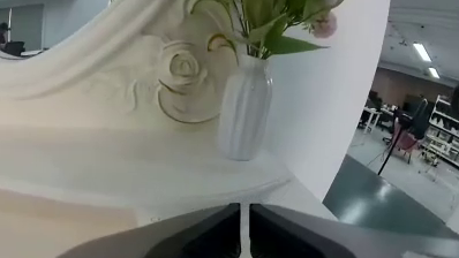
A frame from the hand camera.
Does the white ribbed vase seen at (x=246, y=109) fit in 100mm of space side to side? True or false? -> true
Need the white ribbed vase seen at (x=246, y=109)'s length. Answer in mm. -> ~121mm
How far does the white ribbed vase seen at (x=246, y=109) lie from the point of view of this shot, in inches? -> ~7.5in
